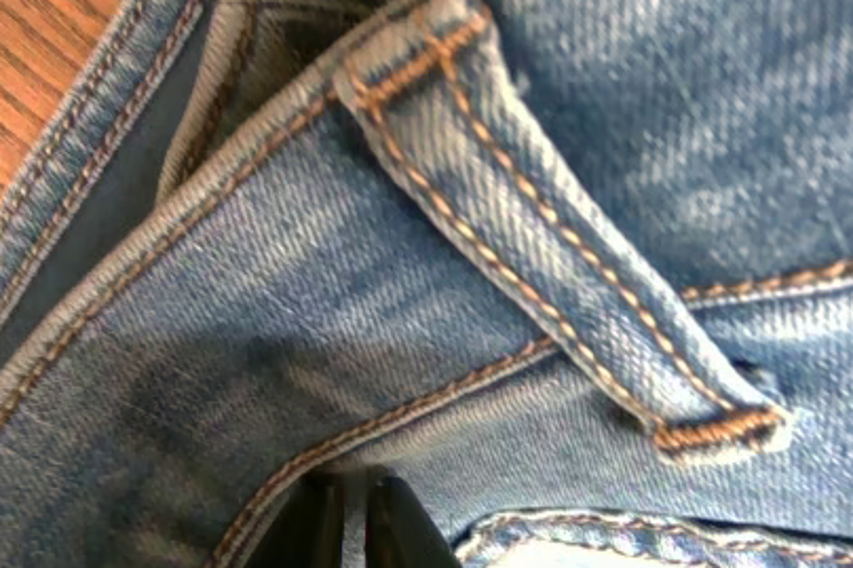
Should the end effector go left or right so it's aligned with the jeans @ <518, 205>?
Right, as far as I can tell.
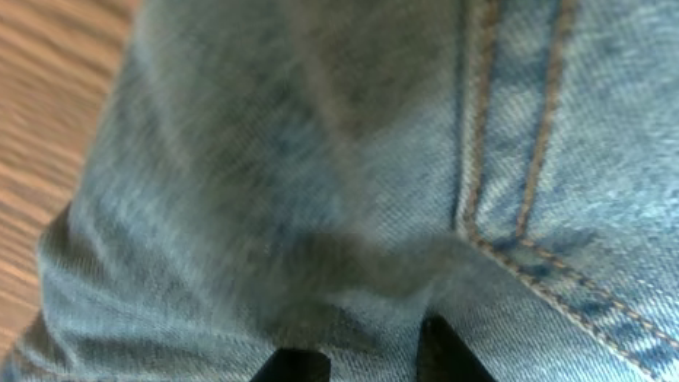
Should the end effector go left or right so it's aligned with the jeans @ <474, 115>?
Right, as far as I can tell.
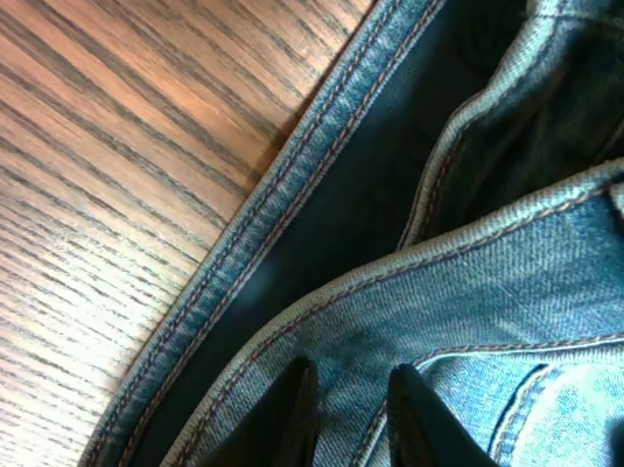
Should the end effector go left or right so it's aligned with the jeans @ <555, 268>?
Right, as far as I can tell.
